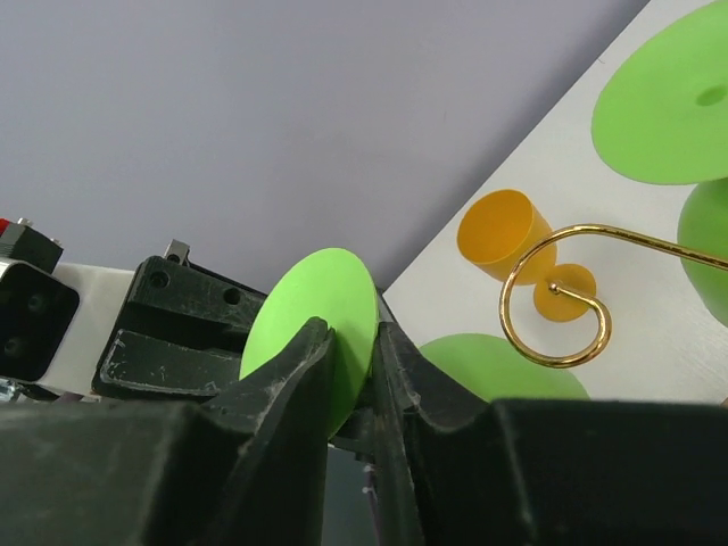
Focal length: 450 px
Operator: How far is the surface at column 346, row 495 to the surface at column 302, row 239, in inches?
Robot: About 15.1 inches.
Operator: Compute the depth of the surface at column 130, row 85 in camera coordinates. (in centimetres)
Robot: About 50.0 centimetres.
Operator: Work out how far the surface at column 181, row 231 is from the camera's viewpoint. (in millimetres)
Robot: About 623 millimetres.
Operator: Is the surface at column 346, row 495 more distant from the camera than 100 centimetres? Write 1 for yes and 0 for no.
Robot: 0
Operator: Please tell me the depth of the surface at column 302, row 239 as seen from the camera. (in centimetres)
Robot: About 69.7 centimetres.
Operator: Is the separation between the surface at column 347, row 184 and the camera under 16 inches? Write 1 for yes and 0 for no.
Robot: 0
